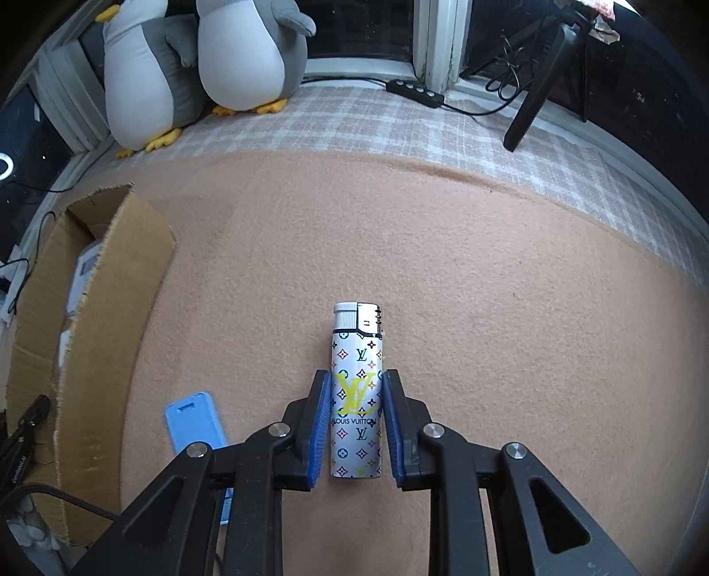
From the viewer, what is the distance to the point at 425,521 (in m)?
0.107

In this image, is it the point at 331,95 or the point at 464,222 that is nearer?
the point at 464,222

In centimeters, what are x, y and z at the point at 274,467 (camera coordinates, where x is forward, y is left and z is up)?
(6.3, 2.2, -4.3)

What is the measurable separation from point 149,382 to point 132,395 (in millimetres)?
21

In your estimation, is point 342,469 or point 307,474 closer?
point 307,474

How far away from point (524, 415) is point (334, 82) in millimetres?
390

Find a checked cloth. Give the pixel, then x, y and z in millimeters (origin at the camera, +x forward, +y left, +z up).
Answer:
(399, 133), at (209, -39, 157)

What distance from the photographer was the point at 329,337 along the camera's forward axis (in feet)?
0.477

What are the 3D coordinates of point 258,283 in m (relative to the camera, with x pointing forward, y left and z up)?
(0.160, 0.060, 0.015)

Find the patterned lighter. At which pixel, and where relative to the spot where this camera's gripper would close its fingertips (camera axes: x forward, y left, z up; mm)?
(357, 399), offset (-21, 1, -1)

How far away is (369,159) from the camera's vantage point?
0.634 feet

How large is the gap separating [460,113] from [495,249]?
0.183 meters

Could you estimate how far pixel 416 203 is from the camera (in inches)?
6.88

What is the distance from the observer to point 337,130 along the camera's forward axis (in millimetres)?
216

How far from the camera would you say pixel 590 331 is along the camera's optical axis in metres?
0.135

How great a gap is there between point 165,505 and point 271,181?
0.212m

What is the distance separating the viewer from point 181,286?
0.163 metres

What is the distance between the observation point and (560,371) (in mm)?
129

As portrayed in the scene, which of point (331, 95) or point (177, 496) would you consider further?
point (331, 95)

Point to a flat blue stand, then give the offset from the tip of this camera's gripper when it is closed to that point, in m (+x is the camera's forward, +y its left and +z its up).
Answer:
[195, 421], offset (-0.002, 0.093, -0.029)
